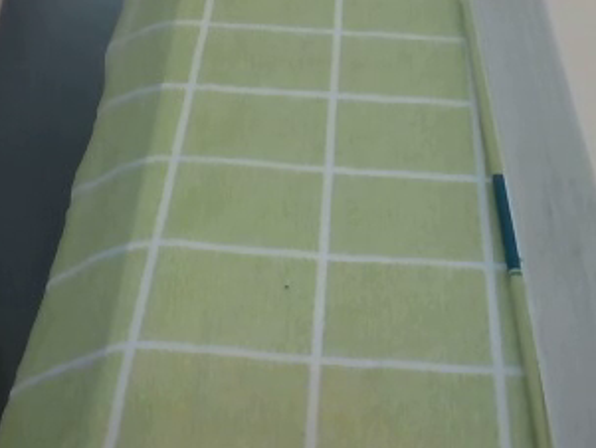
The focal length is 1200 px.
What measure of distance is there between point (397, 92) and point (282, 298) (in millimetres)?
108

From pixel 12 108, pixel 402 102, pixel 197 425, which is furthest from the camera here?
pixel 12 108

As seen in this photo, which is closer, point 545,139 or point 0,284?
point 545,139

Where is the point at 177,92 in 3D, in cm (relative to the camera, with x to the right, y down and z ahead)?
(-4.1, -4.5, 41.1)

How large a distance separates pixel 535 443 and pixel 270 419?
6.8cm

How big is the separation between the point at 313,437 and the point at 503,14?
0.20 m

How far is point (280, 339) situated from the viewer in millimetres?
330

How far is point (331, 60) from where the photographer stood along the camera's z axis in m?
0.43

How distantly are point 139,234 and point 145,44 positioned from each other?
0.335 feet

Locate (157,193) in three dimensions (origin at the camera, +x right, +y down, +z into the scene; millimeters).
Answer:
(-43, -9, 372)

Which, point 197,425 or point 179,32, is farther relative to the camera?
point 179,32

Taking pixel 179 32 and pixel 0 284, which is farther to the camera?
pixel 0 284

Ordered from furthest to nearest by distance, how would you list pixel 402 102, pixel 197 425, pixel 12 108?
pixel 12 108
pixel 402 102
pixel 197 425

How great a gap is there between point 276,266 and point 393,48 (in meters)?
0.12

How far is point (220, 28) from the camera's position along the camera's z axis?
44.1cm

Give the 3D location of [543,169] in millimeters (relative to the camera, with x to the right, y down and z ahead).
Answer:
(76, -17, 366)

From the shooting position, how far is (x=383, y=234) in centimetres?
36.3

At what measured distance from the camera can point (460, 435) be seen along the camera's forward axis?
308mm

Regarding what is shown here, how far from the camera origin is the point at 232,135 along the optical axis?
0.39 m

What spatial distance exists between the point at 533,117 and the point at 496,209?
3.6 centimetres

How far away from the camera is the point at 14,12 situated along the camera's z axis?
647 mm

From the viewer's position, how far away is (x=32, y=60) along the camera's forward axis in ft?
2.19

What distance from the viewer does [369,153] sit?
39.1 centimetres
